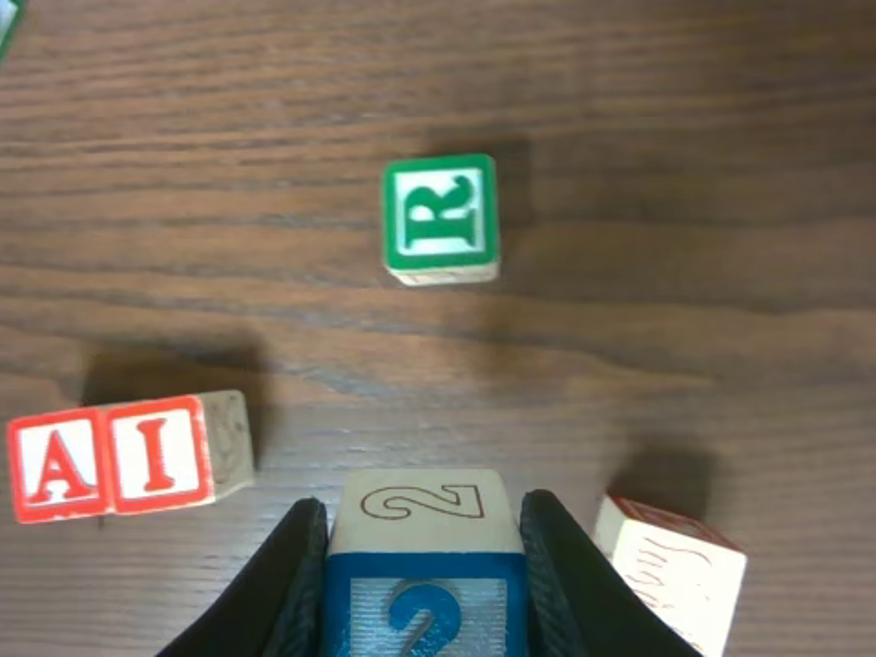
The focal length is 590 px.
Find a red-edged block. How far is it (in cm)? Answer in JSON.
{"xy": [57, 440], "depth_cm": 16.8}
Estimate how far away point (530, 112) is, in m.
0.187
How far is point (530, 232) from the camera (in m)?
0.185
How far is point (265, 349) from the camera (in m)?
0.193
